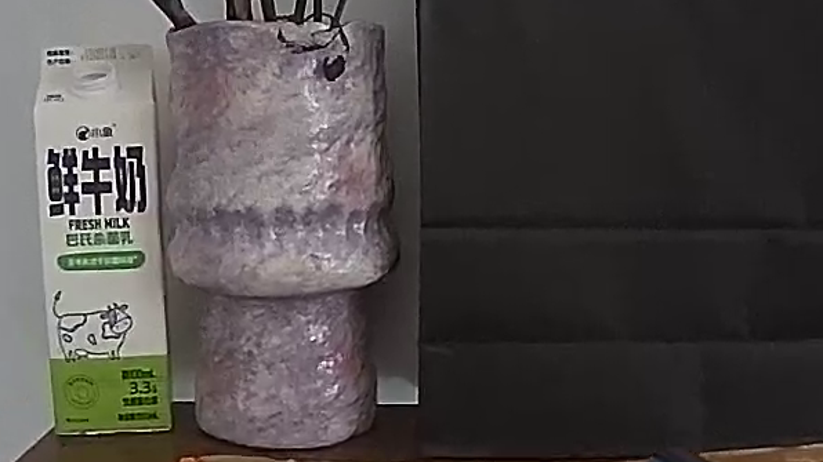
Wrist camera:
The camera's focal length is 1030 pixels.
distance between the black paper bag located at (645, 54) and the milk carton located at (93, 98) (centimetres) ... 31.8
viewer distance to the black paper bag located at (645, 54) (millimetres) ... 540
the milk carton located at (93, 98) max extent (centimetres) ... 23.7
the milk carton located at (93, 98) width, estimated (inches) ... 2.8
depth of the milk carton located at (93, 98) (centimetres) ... 60.0
